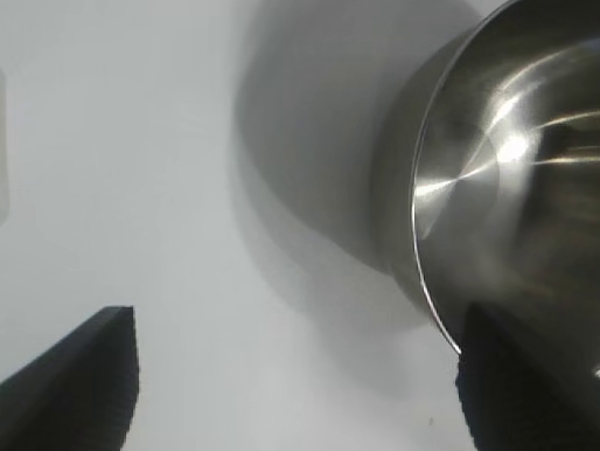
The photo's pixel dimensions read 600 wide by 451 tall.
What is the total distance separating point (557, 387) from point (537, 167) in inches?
11.65

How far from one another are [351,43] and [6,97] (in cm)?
17.4

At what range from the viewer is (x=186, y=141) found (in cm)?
30.2

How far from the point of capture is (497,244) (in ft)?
1.191

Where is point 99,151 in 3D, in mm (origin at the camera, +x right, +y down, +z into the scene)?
(-94, -35, 285)

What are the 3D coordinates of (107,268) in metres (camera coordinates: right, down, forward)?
(-0.095, 0.021, 0.303)

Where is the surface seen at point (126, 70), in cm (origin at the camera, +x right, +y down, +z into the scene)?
(-8.2, -7.3, 28.6)

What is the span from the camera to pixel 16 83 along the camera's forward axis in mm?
274

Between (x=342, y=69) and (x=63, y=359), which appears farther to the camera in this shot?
(x=342, y=69)

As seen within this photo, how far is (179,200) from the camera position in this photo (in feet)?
1.006

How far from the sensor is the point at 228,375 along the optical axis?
1.129 ft

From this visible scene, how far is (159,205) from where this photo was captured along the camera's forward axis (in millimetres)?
302

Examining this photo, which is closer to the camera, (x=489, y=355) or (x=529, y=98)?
(x=489, y=355)

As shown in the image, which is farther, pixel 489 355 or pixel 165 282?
pixel 165 282

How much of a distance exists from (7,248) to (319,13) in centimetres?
19.0

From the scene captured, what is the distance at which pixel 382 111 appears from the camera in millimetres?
348

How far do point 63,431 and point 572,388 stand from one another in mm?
74

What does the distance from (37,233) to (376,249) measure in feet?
0.626

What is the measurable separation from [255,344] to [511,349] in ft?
0.847

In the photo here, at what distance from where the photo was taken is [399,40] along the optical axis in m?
0.341

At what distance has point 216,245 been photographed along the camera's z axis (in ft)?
1.056
